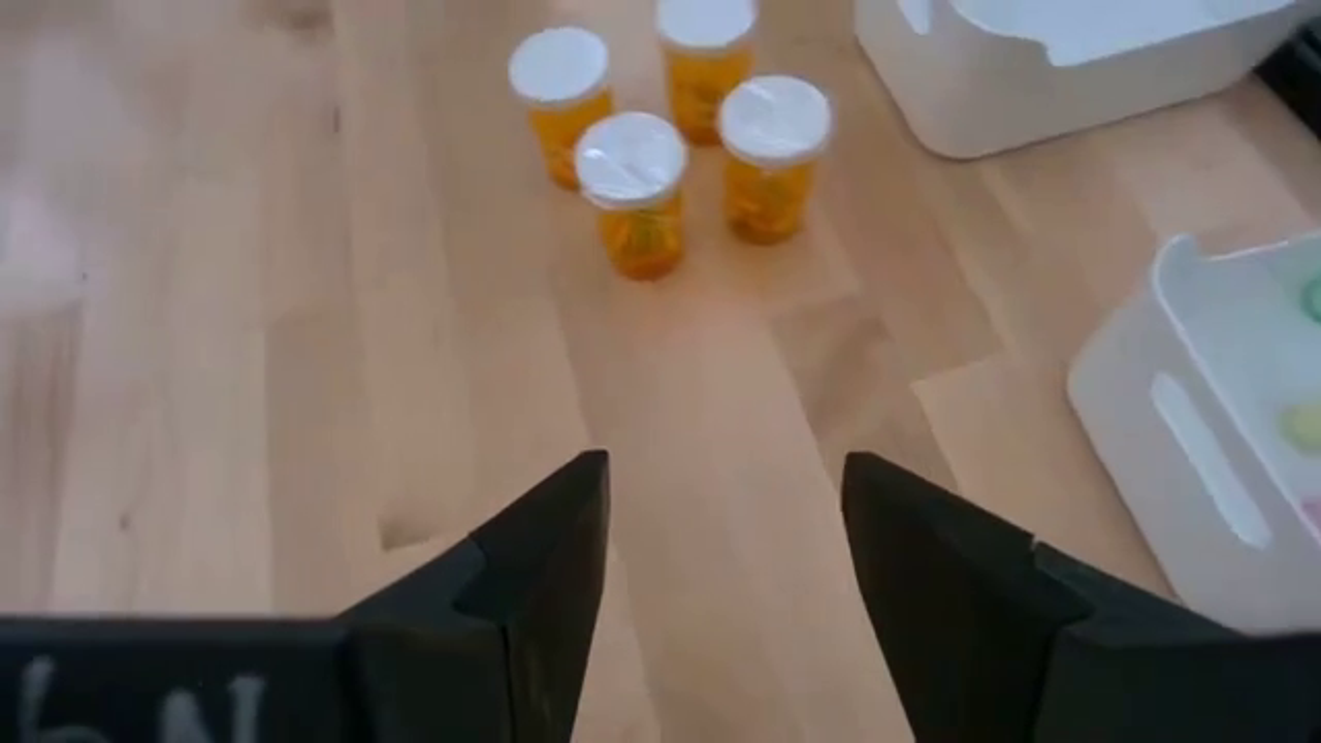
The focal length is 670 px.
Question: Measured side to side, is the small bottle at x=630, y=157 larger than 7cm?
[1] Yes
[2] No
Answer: 2

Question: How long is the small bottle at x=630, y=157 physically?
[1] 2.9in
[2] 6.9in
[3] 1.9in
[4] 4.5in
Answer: 1

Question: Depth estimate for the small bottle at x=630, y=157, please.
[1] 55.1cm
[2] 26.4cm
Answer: 2

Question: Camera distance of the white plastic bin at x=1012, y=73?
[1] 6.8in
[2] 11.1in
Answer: 2

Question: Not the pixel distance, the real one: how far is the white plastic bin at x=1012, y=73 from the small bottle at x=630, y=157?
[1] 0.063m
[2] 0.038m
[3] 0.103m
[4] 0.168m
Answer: 4

